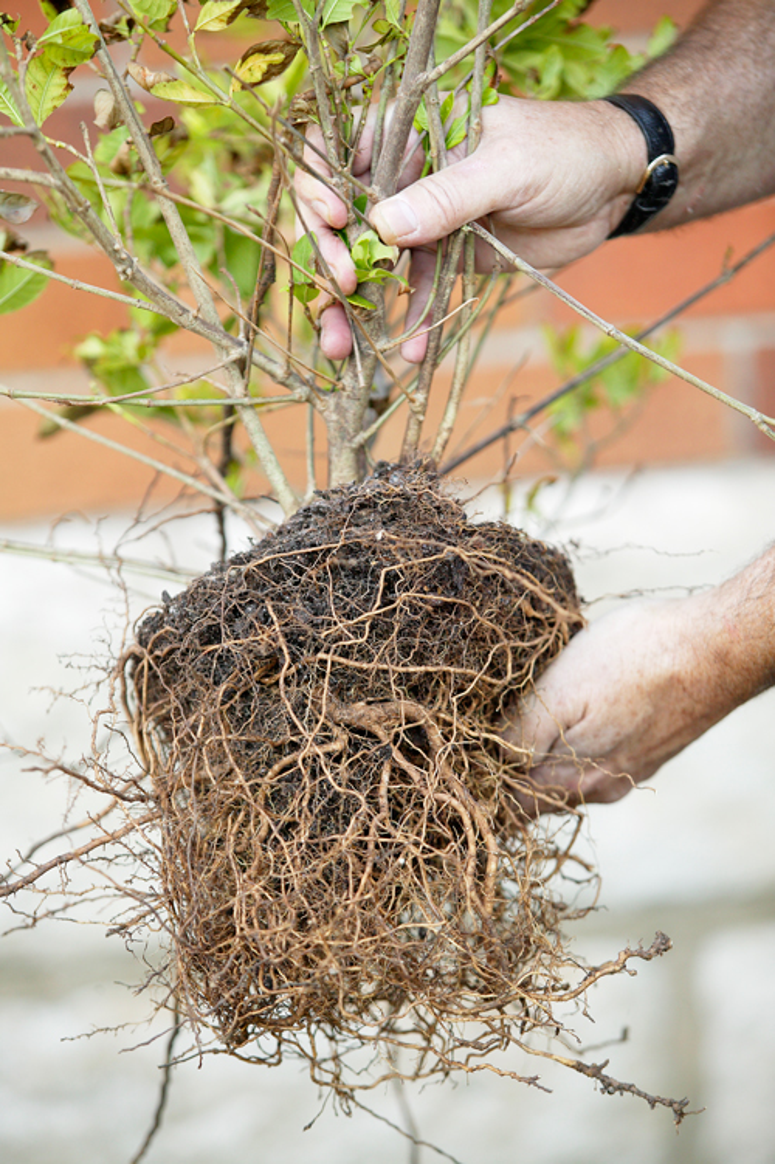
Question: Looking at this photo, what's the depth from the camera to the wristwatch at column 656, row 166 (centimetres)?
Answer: 64.8 centimetres.

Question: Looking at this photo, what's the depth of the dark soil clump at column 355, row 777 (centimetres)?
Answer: 53.6 centimetres.

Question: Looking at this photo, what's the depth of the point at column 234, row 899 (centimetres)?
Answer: 52.2 centimetres.

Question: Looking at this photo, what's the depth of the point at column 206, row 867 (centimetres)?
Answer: 53.9 centimetres.

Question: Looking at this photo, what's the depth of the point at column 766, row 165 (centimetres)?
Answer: 74.2 centimetres.

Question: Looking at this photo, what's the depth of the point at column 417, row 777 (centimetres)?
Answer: 53.0 centimetres.

